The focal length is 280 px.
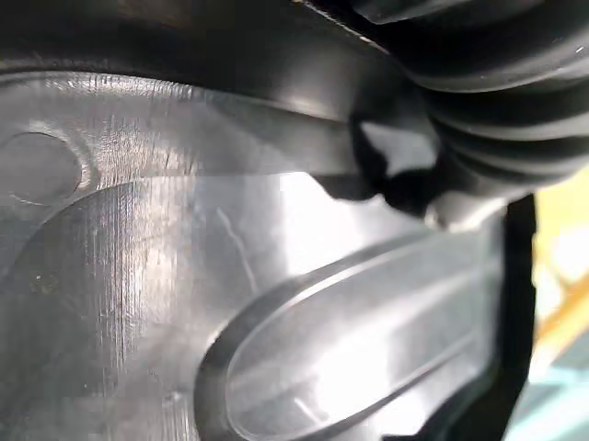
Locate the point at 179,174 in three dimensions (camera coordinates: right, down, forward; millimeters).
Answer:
(-36, -16, 79)

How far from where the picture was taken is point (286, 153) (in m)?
0.093

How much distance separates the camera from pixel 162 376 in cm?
7.6

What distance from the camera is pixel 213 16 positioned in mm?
69

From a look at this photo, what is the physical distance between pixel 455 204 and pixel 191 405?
0.325 feet

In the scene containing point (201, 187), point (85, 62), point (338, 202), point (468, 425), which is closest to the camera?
point (85, 62)

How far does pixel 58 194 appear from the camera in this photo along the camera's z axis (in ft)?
0.212

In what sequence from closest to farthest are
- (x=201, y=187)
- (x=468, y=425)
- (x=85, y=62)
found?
(x=85, y=62) → (x=201, y=187) → (x=468, y=425)

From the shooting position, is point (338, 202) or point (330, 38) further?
point (338, 202)

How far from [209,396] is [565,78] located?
0.112 metres

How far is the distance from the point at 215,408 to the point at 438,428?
0.125 metres

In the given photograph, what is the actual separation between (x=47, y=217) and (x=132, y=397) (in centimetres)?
5.0

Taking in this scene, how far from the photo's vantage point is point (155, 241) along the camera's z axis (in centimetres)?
7.8

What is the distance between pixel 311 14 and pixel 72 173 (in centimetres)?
7.0

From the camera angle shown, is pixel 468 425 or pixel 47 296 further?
pixel 468 425

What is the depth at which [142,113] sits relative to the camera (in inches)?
2.82

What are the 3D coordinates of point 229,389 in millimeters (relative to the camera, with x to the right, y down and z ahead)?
(-23, 49, 85)

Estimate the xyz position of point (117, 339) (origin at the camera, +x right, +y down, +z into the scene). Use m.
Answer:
(-0.048, 0.028, 0.072)

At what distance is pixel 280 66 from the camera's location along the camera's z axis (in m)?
0.079

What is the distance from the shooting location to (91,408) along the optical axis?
68 millimetres

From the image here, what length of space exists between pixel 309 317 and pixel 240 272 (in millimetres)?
29

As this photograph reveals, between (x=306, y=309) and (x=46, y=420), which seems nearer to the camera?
(x=46, y=420)

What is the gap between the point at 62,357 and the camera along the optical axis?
6.5 cm
